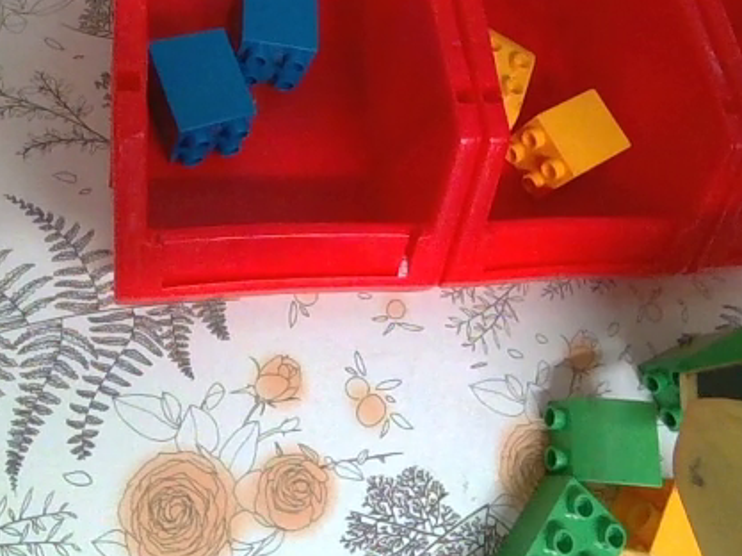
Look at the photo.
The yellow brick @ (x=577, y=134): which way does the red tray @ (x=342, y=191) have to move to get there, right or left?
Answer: right
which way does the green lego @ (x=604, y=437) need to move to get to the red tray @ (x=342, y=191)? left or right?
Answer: left
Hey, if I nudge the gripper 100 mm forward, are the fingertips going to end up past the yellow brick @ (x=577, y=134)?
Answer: no
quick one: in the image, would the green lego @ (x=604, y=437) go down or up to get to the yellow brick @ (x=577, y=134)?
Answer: up
